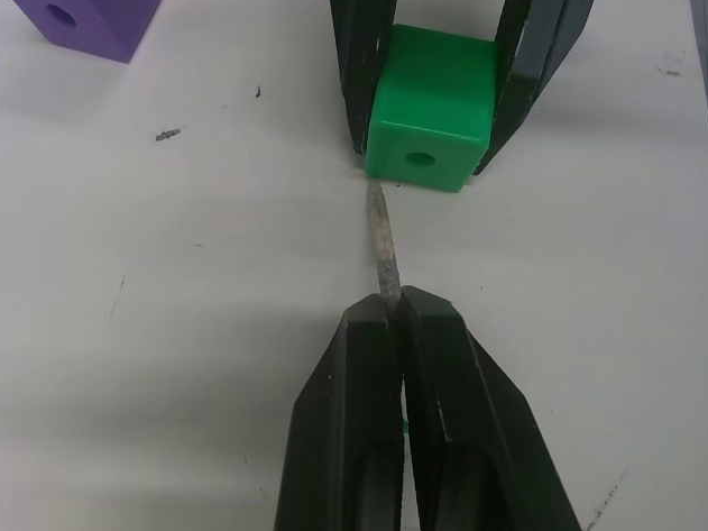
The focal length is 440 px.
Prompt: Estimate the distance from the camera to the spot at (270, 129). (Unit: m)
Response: About 0.129 m.

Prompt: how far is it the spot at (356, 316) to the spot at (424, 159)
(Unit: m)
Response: I'd say 0.050 m.

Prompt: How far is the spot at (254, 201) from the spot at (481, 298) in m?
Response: Somewhere around 0.066 m.

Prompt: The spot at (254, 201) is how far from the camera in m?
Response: Close to 0.122 m.

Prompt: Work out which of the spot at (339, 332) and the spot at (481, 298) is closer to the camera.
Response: Going with the spot at (339, 332).

